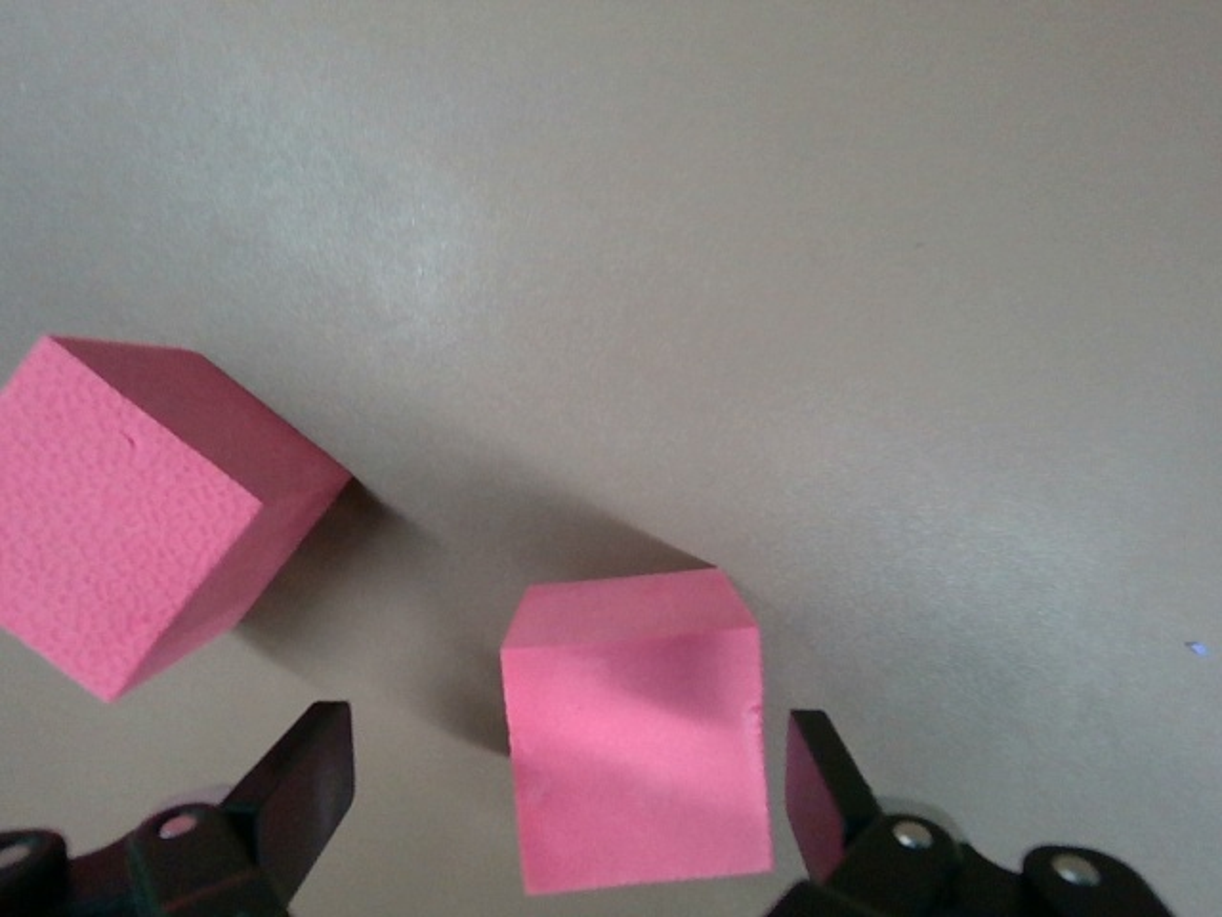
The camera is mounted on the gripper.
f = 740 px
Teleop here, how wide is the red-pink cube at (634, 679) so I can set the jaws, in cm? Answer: 5.8
